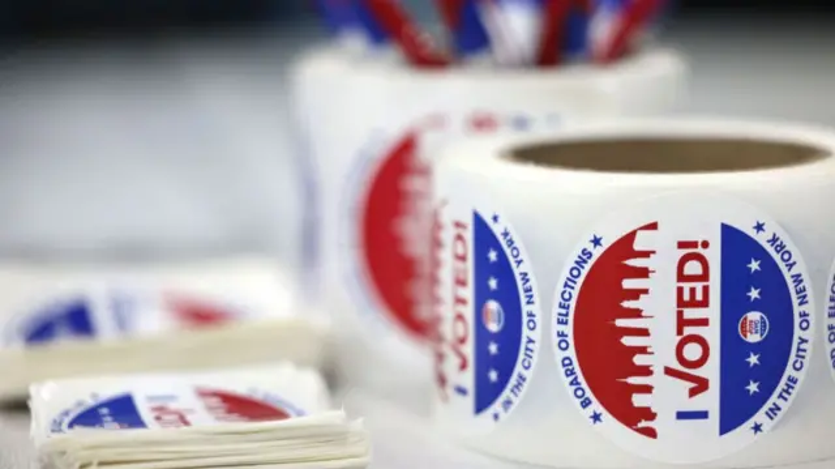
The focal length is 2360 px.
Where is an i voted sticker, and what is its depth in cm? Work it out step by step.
Position in the image: (172, 409)
Endpoints: (52, 422), (298, 409)
Size in the image = √((298 - 52)² + (422 - 409)²) = 246 px
Actual size ≈ 5.0 cm
Distance = focal length · actual size / size in the image = 2360 · 5.0 / 246 = 48.0 cm
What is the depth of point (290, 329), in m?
0.538
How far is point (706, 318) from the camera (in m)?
0.452
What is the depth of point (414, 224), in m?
0.542
